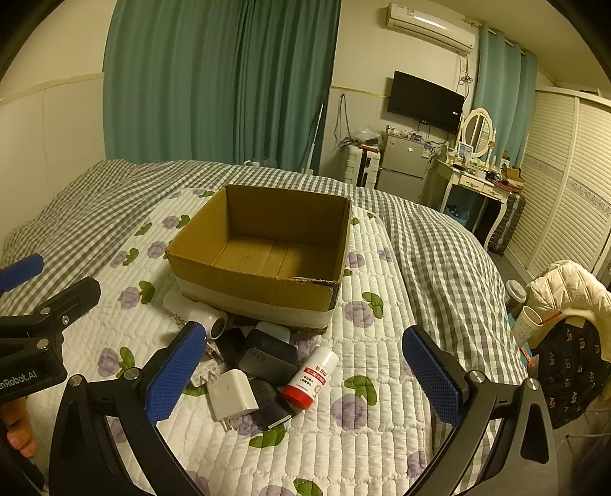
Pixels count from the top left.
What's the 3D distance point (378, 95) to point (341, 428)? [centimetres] About 237.4 cm.
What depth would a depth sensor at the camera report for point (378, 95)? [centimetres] About 174.7 cm.
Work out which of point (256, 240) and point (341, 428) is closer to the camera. Point (341, 428).
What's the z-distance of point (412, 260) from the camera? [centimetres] About 42.7 cm.
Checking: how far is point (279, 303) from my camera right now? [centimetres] About 26.8 cm.
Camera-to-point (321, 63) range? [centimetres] About 170.4 cm.
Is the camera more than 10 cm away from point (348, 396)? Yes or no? Yes.
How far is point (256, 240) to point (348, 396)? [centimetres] About 32.1 cm.
